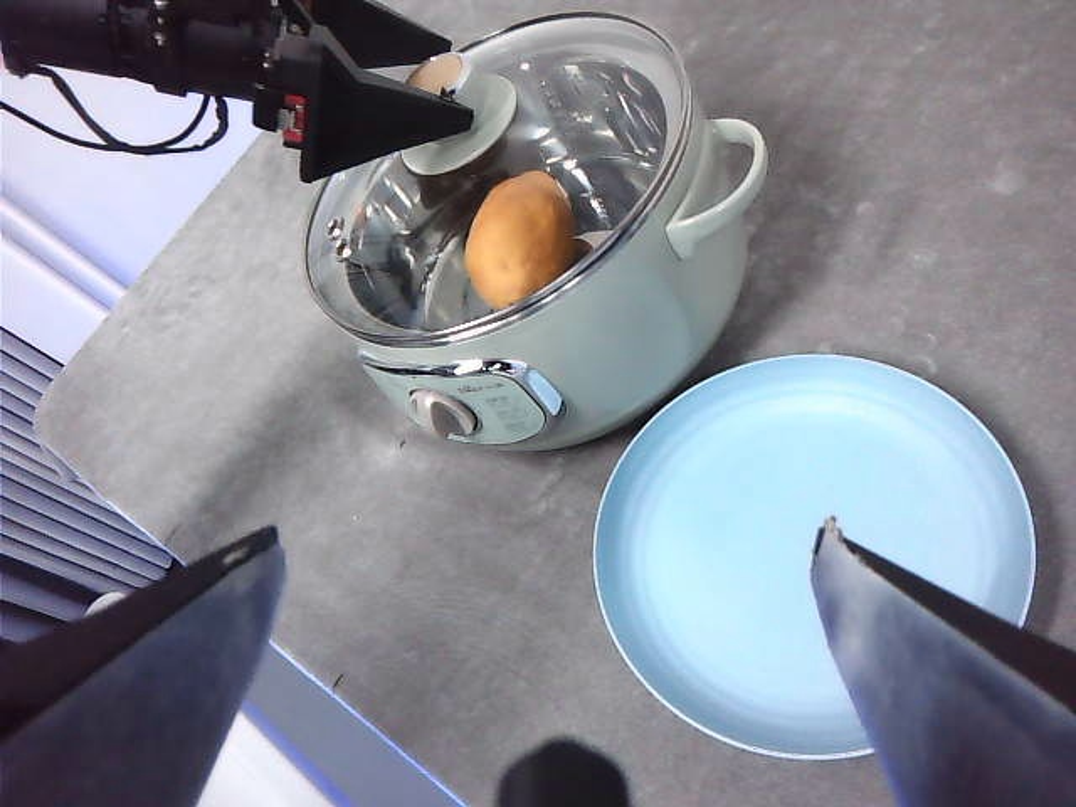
How wide must the gripper open to fit around the steamer (m)? Answer: 0.228 metres
Using depth, how far is the potato @ (520, 237) from the steamer @ (555, 372) (m)? Answer: 0.094 metres
